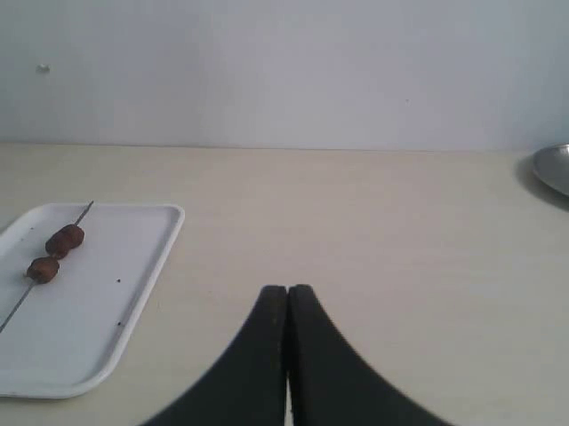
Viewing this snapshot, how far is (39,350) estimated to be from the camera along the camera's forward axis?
13.76 inches

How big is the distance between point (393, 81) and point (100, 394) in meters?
0.502

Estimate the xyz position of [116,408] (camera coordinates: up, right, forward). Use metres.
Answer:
(-0.148, -0.115, 0.307)

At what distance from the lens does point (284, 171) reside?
61.8 centimetres

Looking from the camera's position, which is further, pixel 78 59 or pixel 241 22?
pixel 78 59

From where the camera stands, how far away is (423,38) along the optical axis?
56.9 cm

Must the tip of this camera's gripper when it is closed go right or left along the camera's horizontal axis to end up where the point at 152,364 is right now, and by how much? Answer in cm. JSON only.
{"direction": "left", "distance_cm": 10.2}

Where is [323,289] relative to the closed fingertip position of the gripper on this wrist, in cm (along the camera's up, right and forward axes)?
(-5.4, 3.6, 28.7)

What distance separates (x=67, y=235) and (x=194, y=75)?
29.8cm

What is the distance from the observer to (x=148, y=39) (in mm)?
615

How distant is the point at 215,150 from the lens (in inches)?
26.98

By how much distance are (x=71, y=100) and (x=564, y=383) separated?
70.4 centimetres

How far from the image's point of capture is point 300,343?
8.4cm

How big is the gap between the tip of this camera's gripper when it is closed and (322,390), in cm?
5.2

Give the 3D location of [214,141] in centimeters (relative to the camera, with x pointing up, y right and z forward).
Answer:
(8.6, -10.8, 69.2)

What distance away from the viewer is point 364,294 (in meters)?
0.402

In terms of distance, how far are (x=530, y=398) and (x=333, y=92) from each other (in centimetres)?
43.8

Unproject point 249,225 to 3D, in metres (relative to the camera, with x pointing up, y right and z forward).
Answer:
(-0.035, -0.038, 0.500)

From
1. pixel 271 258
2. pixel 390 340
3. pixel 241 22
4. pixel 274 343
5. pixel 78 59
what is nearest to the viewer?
pixel 274 343

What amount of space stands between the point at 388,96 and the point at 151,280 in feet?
1.330

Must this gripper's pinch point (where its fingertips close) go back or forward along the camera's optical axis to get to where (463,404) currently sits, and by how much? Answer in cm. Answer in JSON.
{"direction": "forward", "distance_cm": 18.7}

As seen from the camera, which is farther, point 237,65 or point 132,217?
point 237,65

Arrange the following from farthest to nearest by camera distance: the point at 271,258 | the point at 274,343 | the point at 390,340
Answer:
the point at 271,258, the point at 390,340, the point at 274,343

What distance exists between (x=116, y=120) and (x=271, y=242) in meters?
0.374

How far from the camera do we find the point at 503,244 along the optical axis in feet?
1.518

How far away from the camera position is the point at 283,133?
67.1 centimetres
